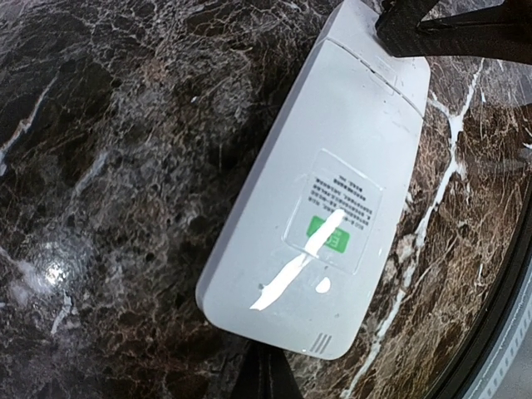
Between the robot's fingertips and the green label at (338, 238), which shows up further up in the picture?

the green label at (338, 238)

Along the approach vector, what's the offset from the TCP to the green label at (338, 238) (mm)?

10 mm

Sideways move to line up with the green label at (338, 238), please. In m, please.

right: 0.022 m

